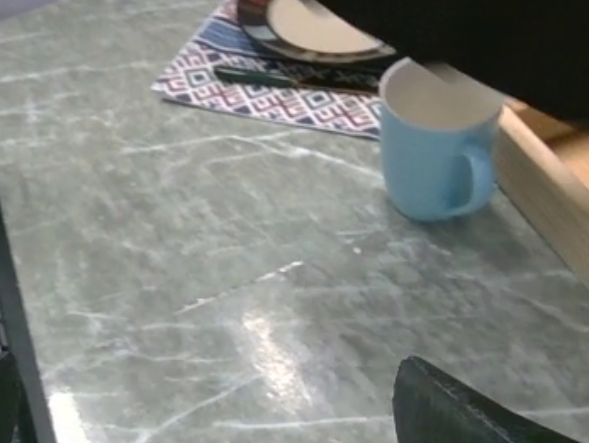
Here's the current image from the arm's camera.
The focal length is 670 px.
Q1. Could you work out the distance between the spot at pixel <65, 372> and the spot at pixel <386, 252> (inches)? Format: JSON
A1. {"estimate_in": 10.0}

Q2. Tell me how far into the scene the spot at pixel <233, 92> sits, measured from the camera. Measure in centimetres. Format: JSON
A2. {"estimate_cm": 65.6}

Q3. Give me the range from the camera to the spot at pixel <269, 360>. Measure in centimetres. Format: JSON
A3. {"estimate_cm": 46.0}

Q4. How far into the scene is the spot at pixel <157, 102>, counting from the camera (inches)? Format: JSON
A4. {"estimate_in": 26.0}

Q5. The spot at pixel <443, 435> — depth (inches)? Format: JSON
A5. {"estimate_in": 4.5}

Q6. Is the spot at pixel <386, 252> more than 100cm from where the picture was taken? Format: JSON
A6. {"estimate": false}

